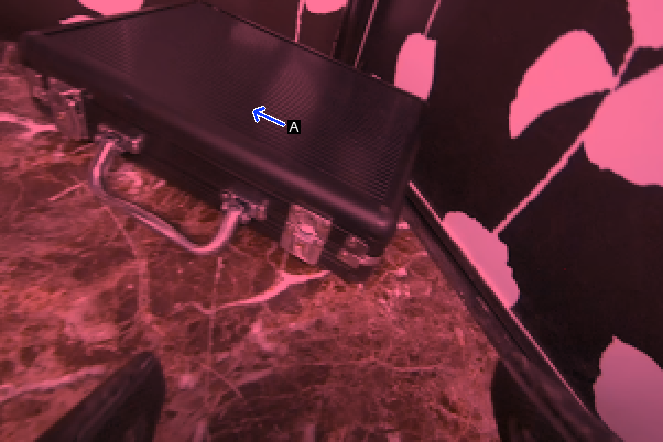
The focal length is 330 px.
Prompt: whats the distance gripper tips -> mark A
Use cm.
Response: 18.8 cm

